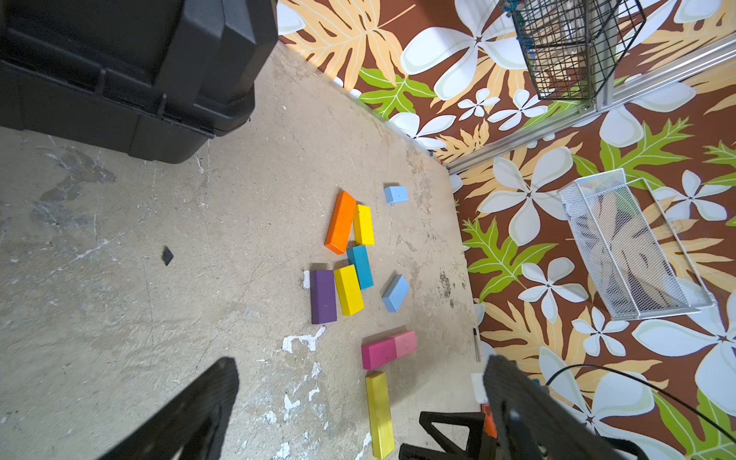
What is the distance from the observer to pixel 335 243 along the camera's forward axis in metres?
0.357

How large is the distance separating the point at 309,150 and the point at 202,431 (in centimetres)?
34.4

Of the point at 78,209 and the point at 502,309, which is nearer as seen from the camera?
the point at 78,209

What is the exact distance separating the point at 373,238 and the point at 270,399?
0.800 ft

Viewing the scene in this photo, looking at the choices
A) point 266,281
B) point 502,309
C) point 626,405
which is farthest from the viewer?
point 502,309

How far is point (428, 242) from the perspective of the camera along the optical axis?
594mm

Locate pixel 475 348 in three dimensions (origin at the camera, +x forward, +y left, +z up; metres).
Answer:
(0.642, -0.273, -0.285)

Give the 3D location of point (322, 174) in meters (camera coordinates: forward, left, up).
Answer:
(0.389, 0.066, 0.074)

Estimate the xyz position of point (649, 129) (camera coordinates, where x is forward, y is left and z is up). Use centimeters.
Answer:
(57.4, -63.4, 20.2)

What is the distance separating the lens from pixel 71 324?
0.174 m

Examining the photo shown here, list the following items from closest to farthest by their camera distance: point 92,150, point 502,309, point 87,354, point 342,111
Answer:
point 87,354, point 92,150, point 342,111, point 502,309

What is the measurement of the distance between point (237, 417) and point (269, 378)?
1.50 inches

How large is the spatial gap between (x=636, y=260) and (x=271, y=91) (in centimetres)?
78.2

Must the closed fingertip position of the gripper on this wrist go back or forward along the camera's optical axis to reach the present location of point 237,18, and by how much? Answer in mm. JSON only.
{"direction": "forward", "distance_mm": 34}

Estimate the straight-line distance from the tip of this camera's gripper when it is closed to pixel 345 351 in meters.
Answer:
0.270

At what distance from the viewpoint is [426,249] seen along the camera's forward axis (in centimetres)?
57.8

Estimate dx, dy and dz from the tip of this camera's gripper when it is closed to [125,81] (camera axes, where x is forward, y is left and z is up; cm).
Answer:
(4.2, 12.8, 12.3)

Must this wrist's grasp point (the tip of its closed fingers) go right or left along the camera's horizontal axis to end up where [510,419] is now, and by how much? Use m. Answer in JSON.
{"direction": "right", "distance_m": 0.047}

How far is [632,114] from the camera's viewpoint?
0.597 metres

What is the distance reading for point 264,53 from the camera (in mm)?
153

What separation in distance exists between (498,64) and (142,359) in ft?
2.216

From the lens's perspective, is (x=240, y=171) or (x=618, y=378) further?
(x=618, y=378)

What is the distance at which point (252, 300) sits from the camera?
0.881ft

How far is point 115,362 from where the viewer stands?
0.609 ft

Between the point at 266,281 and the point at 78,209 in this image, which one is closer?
the point at 78,209

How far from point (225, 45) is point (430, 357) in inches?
20.24

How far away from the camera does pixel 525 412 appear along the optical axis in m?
0.076
